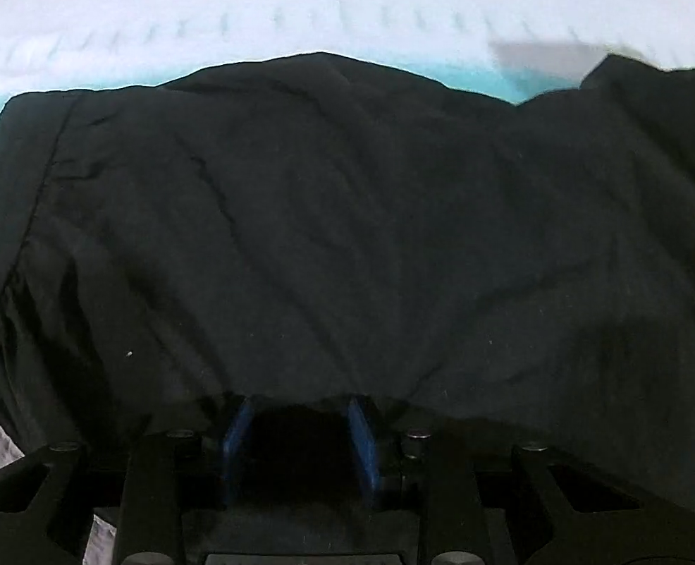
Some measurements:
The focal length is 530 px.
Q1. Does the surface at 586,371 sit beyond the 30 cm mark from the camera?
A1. No

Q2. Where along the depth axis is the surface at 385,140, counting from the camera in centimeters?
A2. 16.4 cm

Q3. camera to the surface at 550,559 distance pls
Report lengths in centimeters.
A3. 6.1 cm

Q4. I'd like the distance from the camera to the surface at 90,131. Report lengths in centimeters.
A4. 15.4 cm

